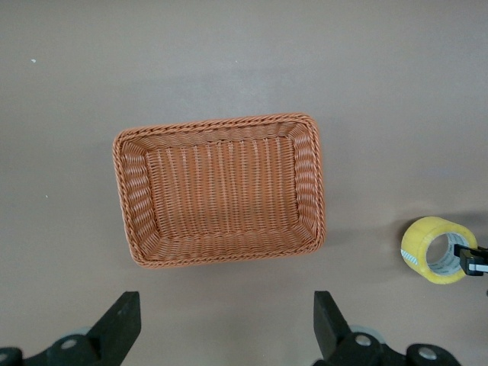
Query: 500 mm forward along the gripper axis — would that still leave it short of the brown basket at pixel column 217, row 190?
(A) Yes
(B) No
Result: (B) No
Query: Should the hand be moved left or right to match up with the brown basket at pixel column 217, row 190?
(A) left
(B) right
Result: (A) left
